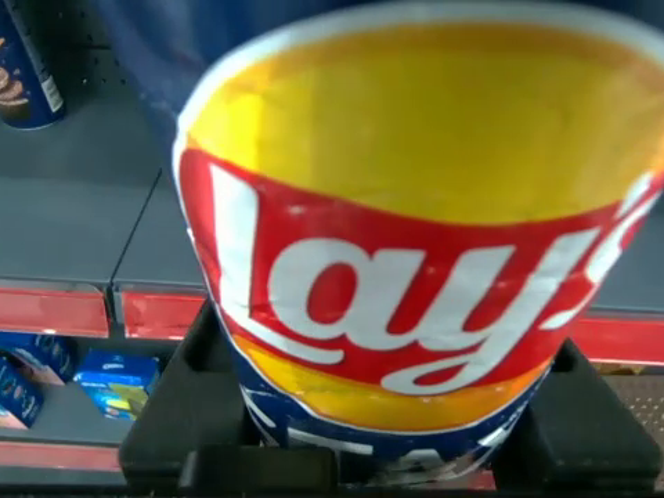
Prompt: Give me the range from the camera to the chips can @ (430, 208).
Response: Around 4.5 centimeters

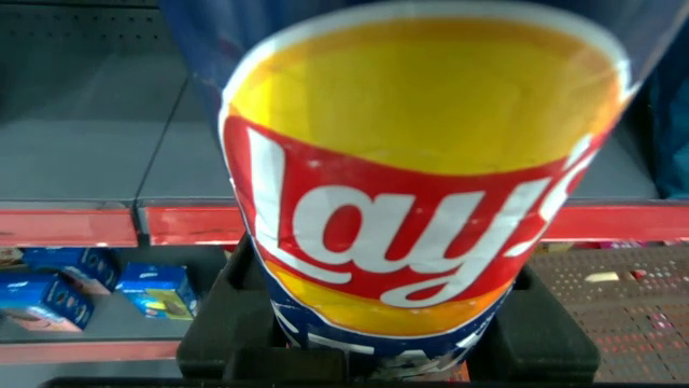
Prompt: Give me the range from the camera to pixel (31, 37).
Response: Around 51.9 centimeters

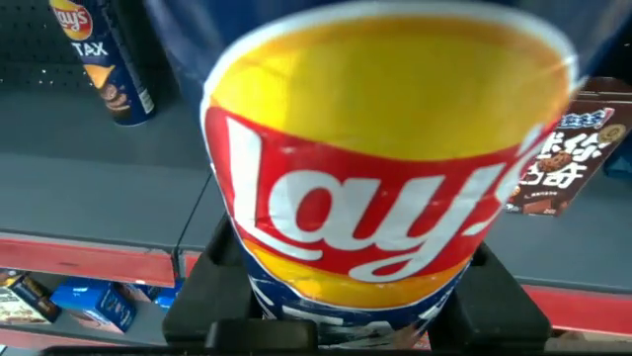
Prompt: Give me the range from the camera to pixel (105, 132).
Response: Around 49.6 centimeters

